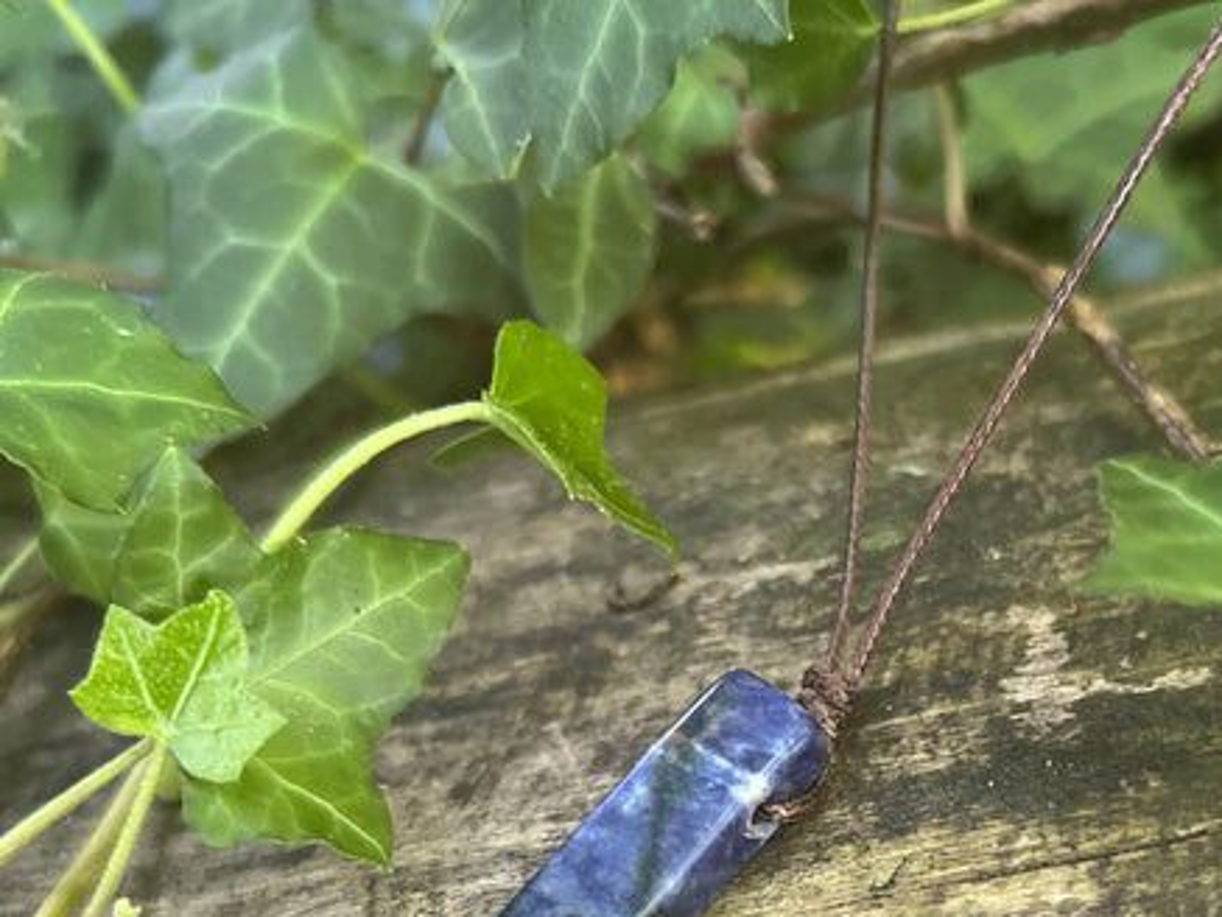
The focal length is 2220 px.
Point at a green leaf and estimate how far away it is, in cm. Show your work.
Position in the image: (306, 225)
Edge pixels: (166, 96), (499, 317)
Apparent size = √((499 - 166)² + (317 - 96)²) = 400 px
Actual size ≈ 4.1 cm
Depth = focal length · actual size / apparent size = 2220 · 4.1 / 400 = 22.8 cm
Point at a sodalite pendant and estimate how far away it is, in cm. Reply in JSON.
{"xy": [627, 884], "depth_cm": 18.1}
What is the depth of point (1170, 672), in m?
0.189
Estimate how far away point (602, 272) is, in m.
0.235
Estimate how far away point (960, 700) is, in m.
0.192
